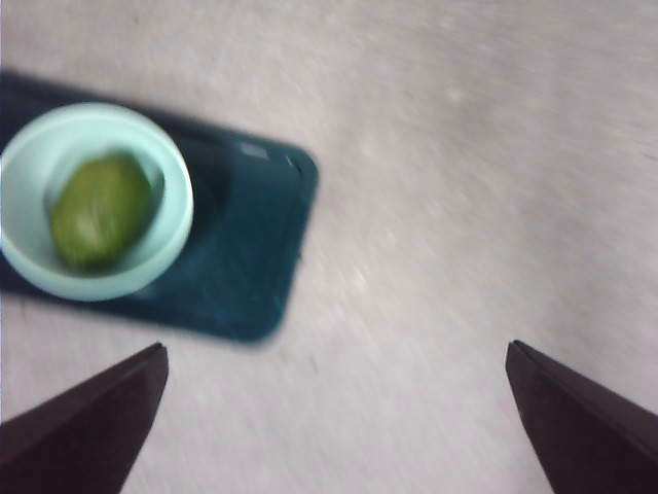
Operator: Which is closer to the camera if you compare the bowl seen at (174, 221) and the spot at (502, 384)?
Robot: bowl seen at (174, 221)
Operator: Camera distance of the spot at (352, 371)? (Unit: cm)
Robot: 36.4
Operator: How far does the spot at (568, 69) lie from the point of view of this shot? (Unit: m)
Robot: 0.413
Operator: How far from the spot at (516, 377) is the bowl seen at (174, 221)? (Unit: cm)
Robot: 26.2
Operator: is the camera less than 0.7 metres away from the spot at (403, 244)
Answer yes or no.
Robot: yes
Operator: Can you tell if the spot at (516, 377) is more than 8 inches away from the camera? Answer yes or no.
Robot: no
